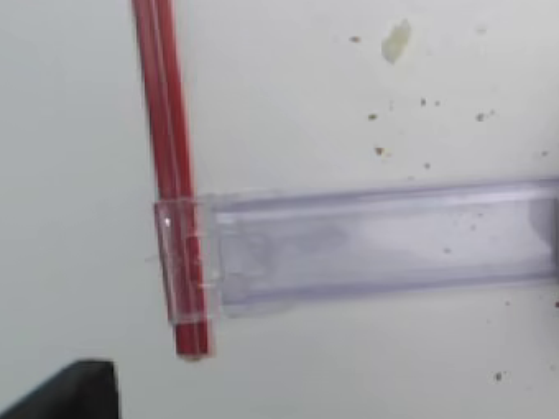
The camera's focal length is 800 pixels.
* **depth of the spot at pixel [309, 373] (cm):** 26.3
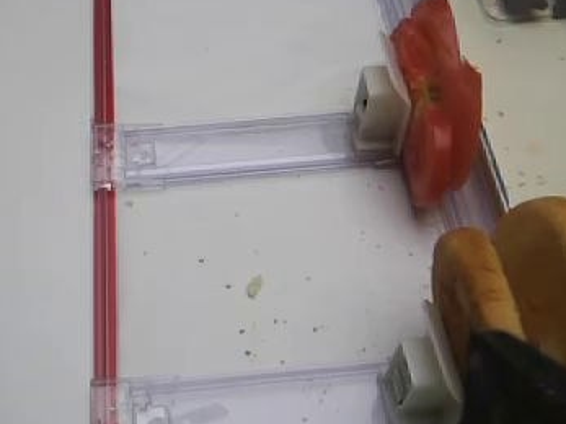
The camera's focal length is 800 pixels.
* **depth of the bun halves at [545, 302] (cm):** 29.1
